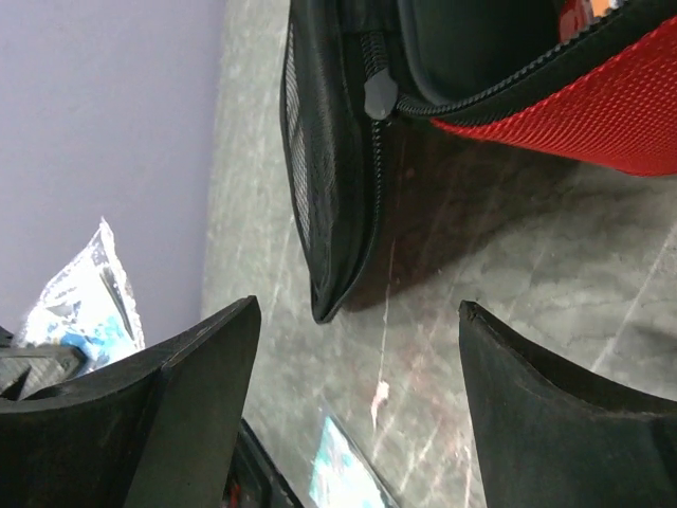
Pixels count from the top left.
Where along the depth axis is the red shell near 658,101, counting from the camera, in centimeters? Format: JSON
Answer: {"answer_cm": 8.1}
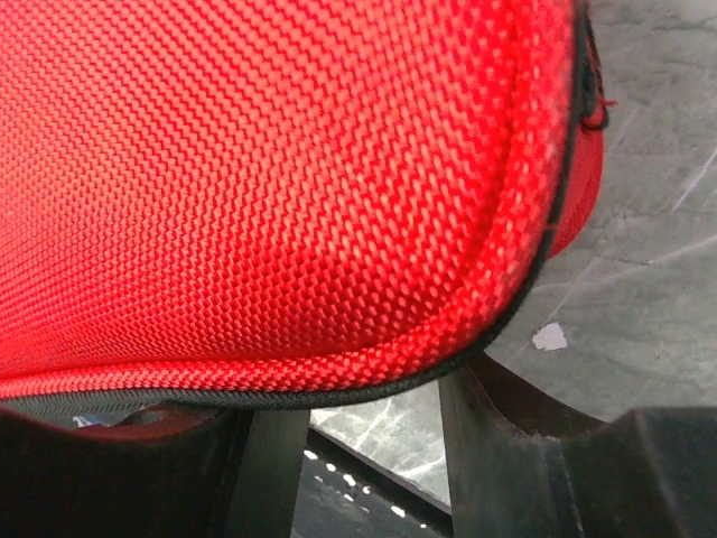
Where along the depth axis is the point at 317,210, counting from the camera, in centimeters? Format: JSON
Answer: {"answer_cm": 6.6}
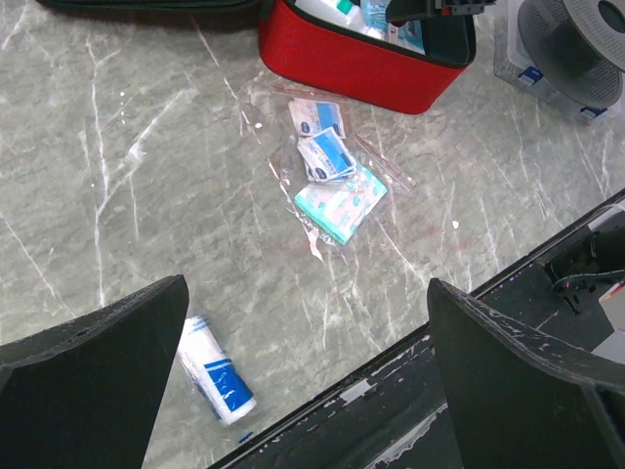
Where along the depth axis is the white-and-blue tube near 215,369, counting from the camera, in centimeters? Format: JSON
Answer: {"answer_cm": 31.2}
